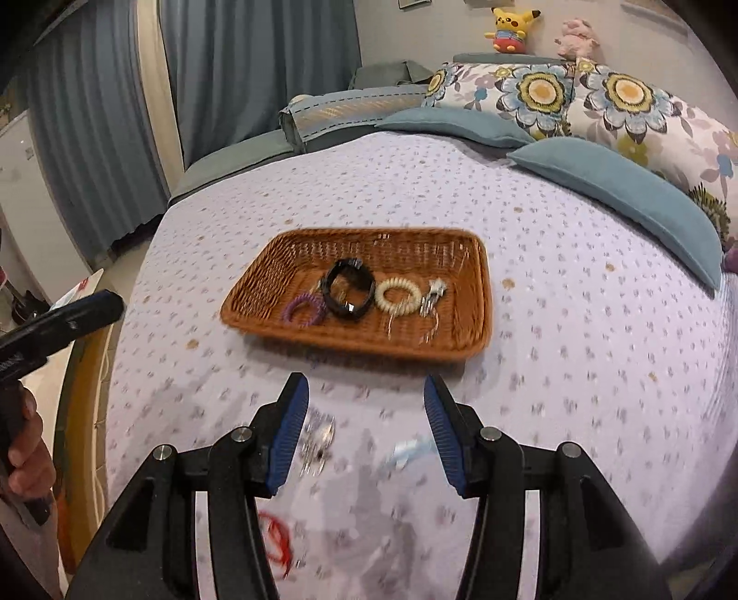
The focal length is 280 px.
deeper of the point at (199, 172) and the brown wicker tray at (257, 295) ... point at (199, 172)
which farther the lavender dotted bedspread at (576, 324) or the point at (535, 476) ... lavender dotted bedspread at (576, 324)
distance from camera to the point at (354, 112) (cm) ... 103
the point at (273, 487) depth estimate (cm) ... 6
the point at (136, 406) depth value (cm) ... 26
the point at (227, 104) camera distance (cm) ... 159
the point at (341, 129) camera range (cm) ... 104
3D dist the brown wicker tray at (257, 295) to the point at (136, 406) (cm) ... 23
